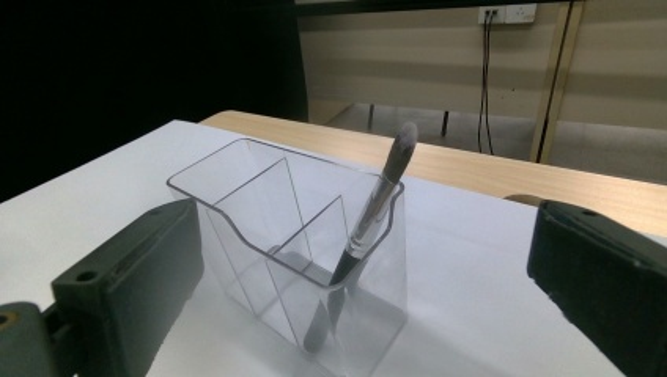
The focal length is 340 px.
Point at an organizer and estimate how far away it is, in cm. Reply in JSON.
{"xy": [280, 200], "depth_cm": 21.8}
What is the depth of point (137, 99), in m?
0.863
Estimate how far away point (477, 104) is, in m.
1.340
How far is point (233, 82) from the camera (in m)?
1.085
